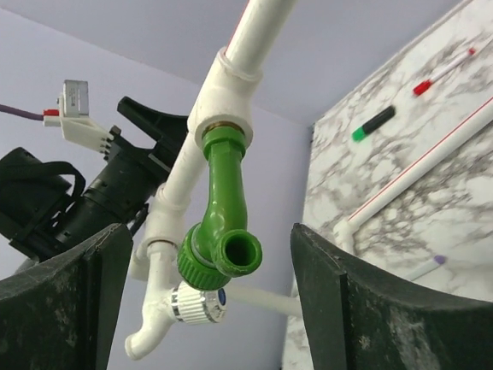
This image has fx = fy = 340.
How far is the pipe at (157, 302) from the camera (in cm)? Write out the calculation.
True span: about 9.4 cm
Endpoints: (144, 355), (172, 245)
Apparent span = sqrt((172 - 144)^2 + (355 - 245)^2) = 114 px
Depth = focal length * true span / apparent span = 340 * 9.4 / 114 = 28.0 cm
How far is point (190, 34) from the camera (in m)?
0.773
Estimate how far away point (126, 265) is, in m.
0.142
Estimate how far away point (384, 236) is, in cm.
56.8
